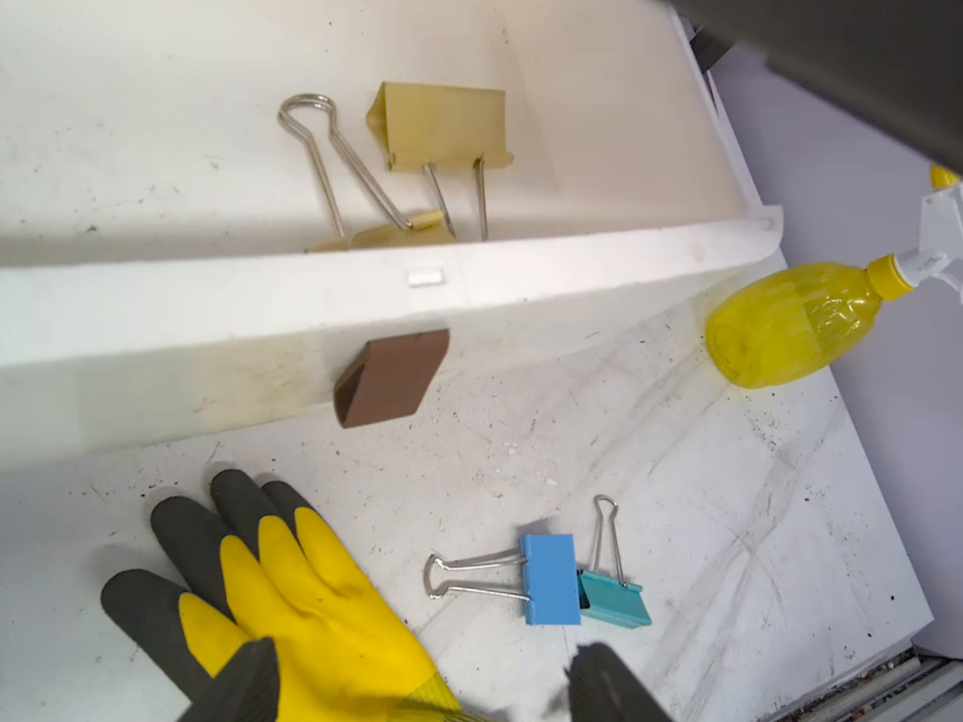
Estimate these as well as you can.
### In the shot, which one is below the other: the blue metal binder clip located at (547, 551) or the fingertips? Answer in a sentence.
In the shot, the fingertips are below the blue metal binder clip located at (547, 551).

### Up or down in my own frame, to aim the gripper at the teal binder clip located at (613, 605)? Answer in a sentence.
In the gripper's frame, the vertical direction toward the teal binder clip located at (613, 605) is down.

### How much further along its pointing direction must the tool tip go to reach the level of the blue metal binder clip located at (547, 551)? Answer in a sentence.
The approach-axis offset between the TCP and the blue metal binder clip located at (547, 551) is 184 millimeters.

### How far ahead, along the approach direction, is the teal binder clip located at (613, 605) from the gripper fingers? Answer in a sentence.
The approach-axis offset between the TCP and the teal binder clip located at (613, 605) is 174 millimeters.

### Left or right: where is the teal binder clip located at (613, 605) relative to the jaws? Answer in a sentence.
Relative to the gripper, the teal binder clip located at (613, 605) is on the right.

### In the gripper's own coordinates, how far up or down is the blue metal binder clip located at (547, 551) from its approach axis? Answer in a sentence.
The up/down move of the end effector in its own frame that lines it up with the blue metal binder clip located at (547, 551) is 151 millimeters down.

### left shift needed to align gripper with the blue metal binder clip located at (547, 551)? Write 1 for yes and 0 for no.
0

